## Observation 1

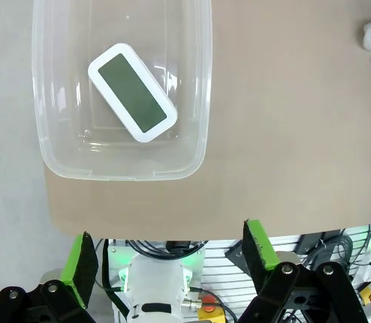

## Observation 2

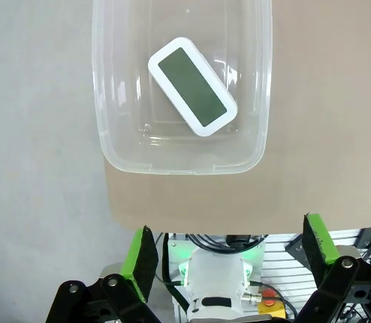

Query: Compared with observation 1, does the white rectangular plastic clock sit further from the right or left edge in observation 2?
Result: Left
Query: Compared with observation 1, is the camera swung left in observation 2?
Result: Yes
